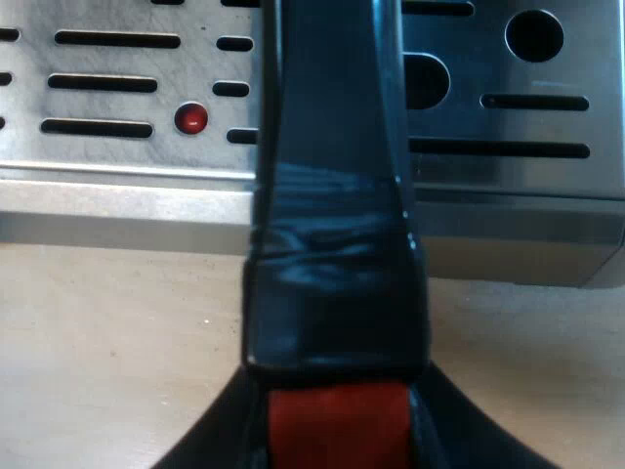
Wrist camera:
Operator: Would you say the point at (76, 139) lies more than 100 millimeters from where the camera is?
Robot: Yes
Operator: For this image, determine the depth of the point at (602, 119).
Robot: ~192 millimeters
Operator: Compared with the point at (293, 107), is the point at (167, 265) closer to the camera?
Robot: No
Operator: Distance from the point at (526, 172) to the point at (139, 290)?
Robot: ~155 millimeters
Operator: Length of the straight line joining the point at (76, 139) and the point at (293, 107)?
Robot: ~126 millimeters
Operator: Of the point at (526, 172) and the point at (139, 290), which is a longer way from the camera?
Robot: The point at (139, 290)
